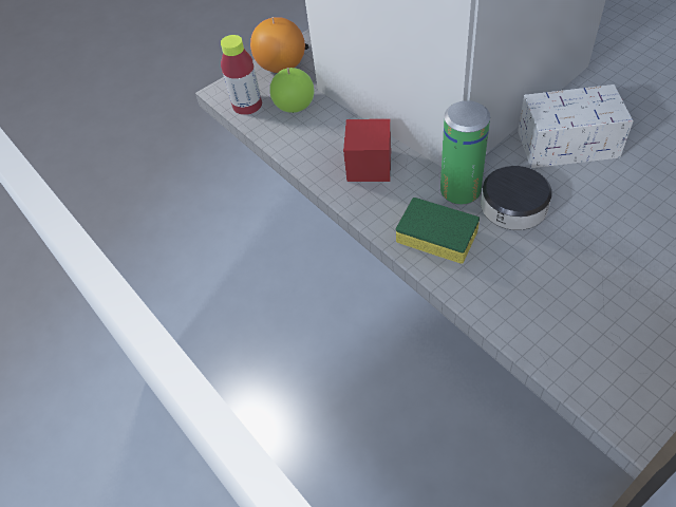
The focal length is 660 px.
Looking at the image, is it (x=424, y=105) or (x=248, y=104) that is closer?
(x=424, y=105)

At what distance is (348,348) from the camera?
4.658 feet

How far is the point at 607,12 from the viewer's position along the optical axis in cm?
106.8

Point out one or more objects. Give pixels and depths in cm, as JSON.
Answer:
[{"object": "box", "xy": [574, 126], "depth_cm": 82.3}, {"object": "bottle", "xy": [240, 76], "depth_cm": 93.6}, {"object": "can", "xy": [464, 151], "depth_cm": 76.8}, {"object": "cube", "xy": [368, 150], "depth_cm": 84.1}]

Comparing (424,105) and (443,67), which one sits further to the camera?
(424,105)

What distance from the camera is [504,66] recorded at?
0.795 m

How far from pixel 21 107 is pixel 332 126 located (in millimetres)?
1445

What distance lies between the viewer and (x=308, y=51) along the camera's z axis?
3.517 ft

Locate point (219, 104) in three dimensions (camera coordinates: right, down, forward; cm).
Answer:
(-18.2, -22.9, 101.1)

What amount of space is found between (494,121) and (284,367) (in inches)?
29.79

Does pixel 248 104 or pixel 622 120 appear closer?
pixel 622 120

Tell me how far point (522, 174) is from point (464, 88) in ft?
0.464

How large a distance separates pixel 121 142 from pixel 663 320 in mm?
1567

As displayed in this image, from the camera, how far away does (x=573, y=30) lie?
0.879m

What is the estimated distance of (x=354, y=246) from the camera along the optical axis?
1.584 metres

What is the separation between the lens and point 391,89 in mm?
868

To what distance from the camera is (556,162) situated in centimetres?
86.9

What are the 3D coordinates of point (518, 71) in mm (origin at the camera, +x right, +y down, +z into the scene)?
(229, -232, 829)
